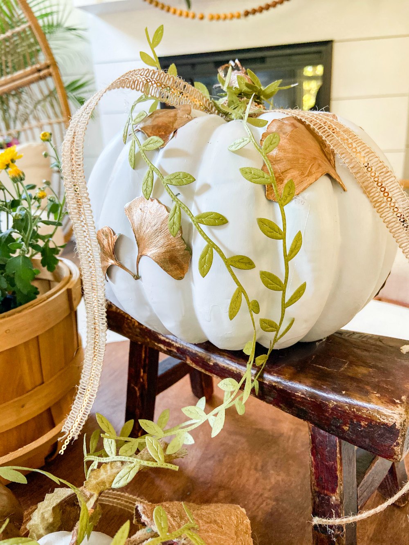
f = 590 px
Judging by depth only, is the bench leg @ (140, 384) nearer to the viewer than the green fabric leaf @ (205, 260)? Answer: no
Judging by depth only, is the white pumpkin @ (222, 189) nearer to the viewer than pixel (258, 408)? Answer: yes
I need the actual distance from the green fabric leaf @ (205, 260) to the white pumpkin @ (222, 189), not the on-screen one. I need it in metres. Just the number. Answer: 0.068
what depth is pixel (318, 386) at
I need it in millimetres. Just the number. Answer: 561
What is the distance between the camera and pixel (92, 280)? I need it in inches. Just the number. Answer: 24.6
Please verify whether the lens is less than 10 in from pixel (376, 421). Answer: no
